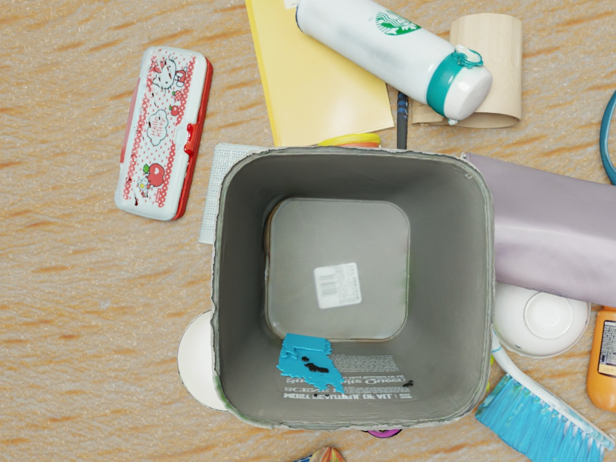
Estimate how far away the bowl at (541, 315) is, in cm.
64.1
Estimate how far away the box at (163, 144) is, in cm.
69.3
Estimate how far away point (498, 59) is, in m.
0.604
